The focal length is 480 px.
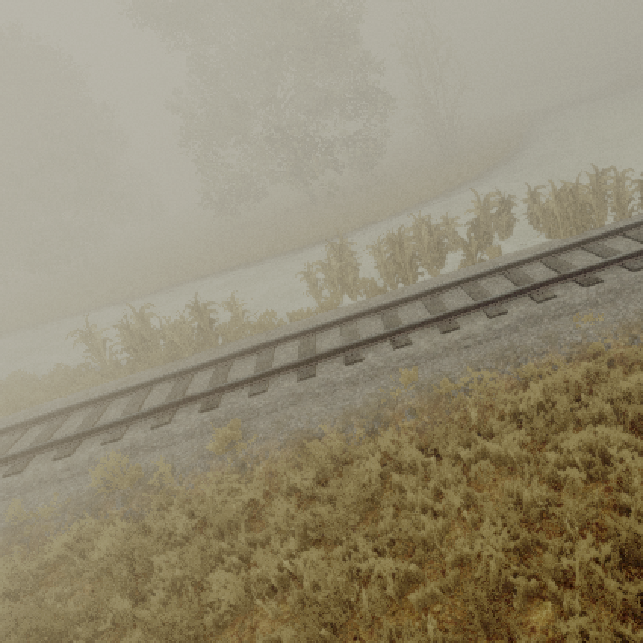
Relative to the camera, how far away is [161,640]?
5.91 metres

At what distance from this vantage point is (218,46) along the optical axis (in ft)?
92.3

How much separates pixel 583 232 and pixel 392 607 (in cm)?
1185

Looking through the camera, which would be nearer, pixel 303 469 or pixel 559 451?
pixel 559 451

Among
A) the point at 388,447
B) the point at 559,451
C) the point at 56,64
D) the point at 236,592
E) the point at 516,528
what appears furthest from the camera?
the point at 56,64

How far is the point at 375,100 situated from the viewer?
90.5ft

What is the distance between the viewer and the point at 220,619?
595 centimetres

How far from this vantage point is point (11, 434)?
12059mm

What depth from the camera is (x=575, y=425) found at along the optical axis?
6.58 metres

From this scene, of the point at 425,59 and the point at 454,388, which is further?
the point at 425,59

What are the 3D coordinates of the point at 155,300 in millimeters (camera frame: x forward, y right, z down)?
(24236, -7657, -1002)

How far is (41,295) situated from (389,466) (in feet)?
109

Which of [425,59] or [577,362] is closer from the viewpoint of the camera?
[577,362]

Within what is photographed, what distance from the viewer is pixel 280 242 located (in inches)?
1011

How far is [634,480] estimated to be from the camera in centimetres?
510

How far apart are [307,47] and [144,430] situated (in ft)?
71.9

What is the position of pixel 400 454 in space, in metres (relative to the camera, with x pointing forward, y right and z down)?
(6.97, 1.19, 1.95)

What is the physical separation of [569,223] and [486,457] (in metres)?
9.25

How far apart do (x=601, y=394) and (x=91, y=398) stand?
10745 millimetres

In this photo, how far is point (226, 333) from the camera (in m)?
13.8

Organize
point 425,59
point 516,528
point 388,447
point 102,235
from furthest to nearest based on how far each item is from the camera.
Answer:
1. point 102,235
2. point 425,59
3. point 388,447
4. point 516,528

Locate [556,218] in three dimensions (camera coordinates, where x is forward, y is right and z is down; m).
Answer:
(12.96, 6.68, -2.92)
